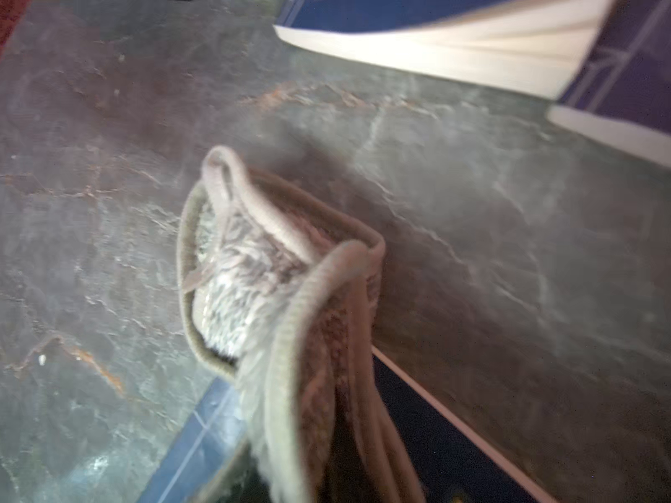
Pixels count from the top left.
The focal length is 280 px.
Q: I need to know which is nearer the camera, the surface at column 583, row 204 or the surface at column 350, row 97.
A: The surface at column 583, row 204.
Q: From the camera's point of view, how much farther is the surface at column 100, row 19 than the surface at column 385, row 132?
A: 111mm.
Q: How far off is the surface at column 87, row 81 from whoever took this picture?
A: 225mm.
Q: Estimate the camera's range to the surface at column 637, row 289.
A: 94mm.
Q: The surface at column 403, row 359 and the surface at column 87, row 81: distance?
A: 322mm.
